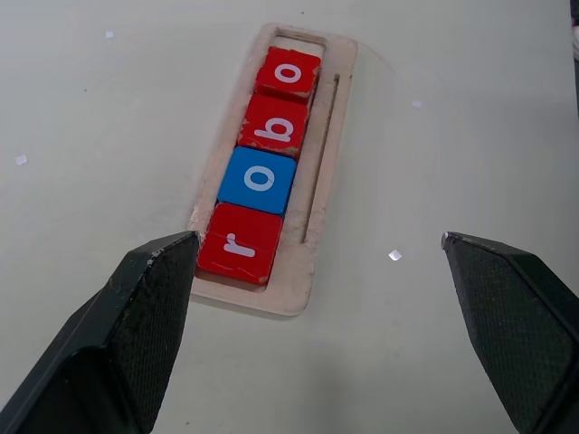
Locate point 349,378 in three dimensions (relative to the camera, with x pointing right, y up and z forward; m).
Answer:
(0.024, -0.064, 0.142)

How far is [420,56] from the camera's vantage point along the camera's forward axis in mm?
219

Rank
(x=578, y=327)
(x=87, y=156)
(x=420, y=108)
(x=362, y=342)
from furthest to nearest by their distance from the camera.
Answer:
(x=420, y=108), (x=87, y=156), (x=362, y=342), (x=578, y=327)

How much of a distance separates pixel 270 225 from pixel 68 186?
0.100 meters

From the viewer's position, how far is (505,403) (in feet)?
0.247

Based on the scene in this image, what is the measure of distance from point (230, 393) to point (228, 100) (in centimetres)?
14.7

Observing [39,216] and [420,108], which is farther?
[420,108]

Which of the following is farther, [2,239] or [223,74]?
[223,74]

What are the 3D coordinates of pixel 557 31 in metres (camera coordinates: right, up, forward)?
(0.180, 0.127, 0.237)

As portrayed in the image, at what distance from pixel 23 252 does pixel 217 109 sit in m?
0.115

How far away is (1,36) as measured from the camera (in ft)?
0.665

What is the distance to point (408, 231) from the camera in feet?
0.555

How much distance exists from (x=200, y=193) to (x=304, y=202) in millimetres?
49

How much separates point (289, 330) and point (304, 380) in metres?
0.020

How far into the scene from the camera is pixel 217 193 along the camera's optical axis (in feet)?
0.536

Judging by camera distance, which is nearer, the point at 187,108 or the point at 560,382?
the point at 560,382

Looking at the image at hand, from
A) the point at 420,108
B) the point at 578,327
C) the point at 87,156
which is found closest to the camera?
the point at 578,327

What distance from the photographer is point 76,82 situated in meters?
0.194

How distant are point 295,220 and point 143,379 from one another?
108 mm

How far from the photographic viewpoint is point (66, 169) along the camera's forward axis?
173 millimetres

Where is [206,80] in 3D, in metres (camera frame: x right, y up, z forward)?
(-0.047, 0.079, 0.202)

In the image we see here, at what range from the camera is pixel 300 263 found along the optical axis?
6.19 inches

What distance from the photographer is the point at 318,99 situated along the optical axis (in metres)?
0.197
